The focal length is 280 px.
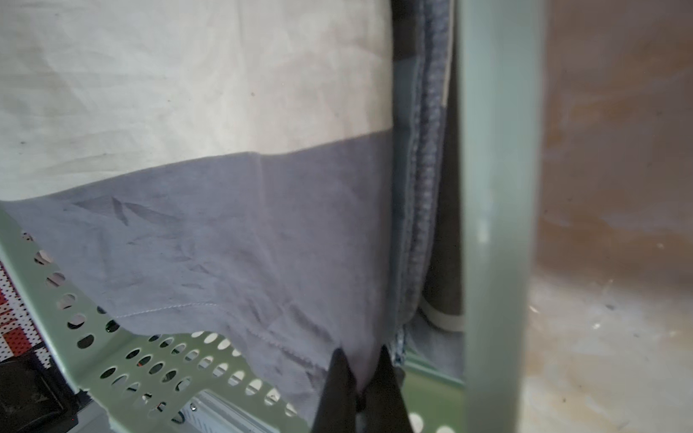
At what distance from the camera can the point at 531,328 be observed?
0.381ft

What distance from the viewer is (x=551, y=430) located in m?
0.126

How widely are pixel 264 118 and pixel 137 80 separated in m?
0.069

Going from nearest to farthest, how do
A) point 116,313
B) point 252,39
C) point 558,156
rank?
point 252,39 < point 558,156 < point 116,313

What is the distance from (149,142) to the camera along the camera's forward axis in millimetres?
121

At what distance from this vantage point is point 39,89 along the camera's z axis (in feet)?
0.399

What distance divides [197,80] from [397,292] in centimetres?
8.9

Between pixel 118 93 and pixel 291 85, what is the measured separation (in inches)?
3.63

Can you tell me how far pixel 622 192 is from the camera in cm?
8.7

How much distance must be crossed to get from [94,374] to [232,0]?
0.216 m

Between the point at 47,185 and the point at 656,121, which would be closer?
the point at 656,121

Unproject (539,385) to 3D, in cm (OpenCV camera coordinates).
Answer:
(8.4, 6.8, 12.2)

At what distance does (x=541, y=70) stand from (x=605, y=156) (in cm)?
3.2

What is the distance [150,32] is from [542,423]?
0.210 m

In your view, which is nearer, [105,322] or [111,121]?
[111,121]

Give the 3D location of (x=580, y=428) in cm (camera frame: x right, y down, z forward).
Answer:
(9.9, 8.4, 11.9)

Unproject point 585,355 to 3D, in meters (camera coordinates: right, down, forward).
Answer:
(0.093, 0.050, 0.109)

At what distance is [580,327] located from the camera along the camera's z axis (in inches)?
4.18

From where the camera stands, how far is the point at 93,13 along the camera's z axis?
9.6cm

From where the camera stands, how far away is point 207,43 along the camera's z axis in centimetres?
8.0

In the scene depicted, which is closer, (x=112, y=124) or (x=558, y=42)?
(x=558, y=42)

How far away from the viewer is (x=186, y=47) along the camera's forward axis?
0.284 feet

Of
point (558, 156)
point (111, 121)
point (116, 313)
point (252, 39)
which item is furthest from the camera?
point (116, 313)
